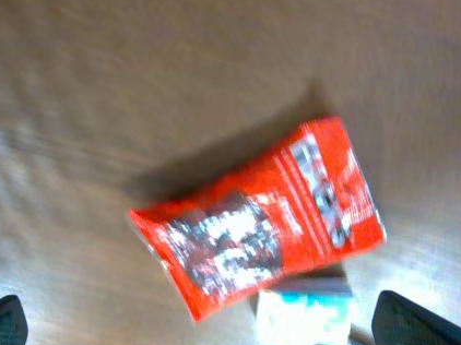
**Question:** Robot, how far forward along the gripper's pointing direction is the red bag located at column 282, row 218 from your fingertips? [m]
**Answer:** 0.152m

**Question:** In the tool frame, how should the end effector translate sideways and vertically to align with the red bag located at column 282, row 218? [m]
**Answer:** 0.058m right / 0.062m down

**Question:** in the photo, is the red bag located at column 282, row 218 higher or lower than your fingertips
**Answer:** higher

